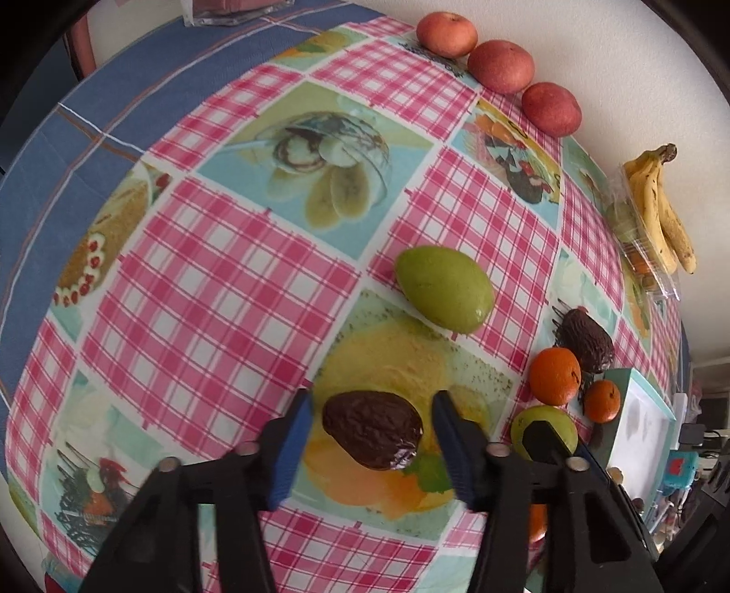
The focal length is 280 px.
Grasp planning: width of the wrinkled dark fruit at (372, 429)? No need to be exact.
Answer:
Best guess: 4 cm.
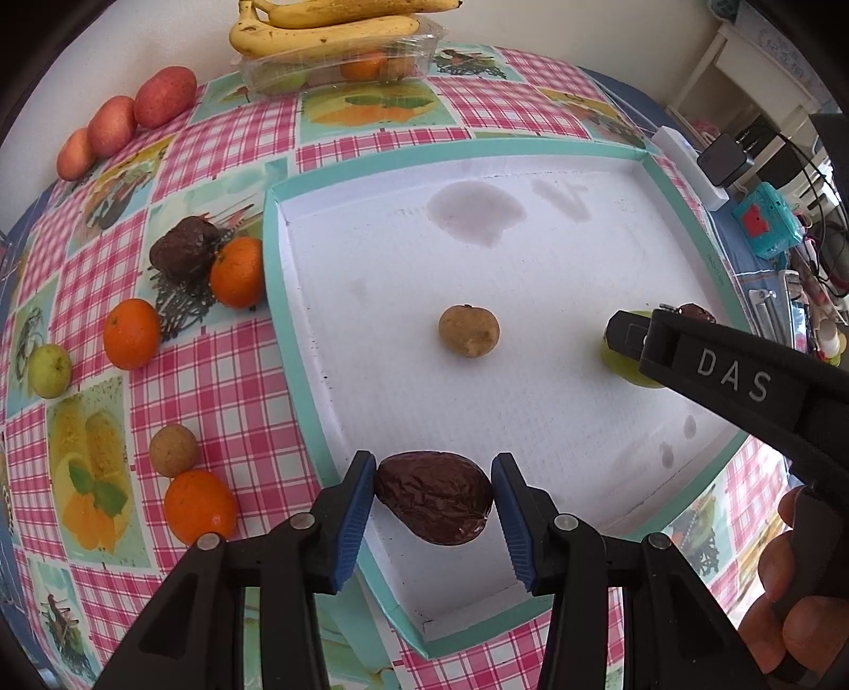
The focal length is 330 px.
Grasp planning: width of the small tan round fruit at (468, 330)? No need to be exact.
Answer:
Best guess: 3 cm.
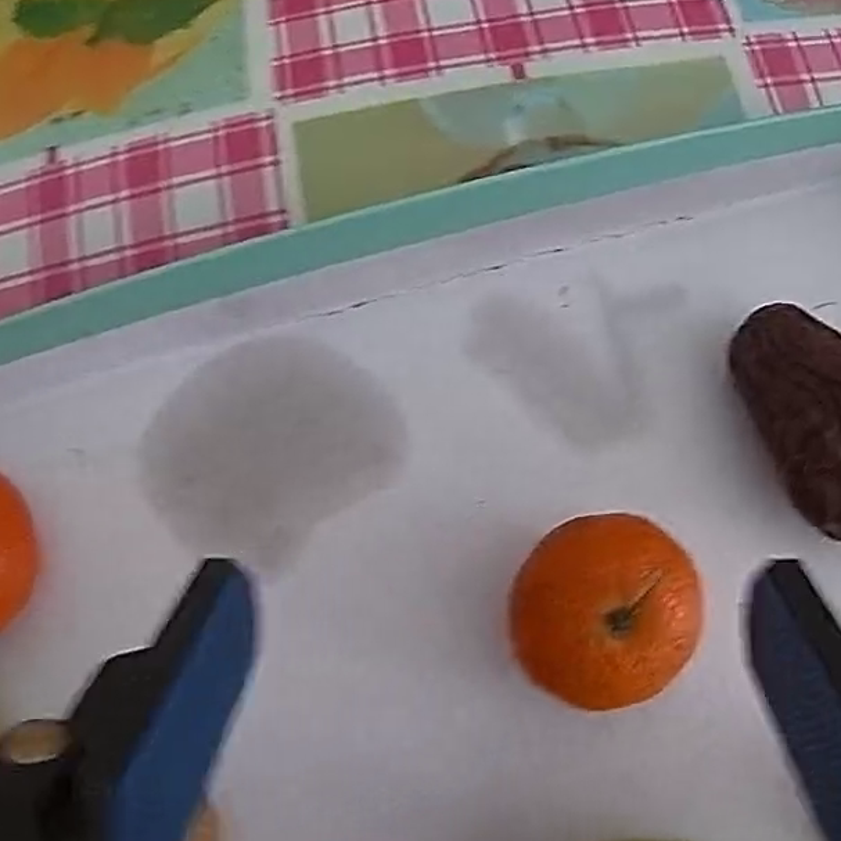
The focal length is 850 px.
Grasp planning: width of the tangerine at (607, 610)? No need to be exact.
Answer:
Best guess: 4 cm.
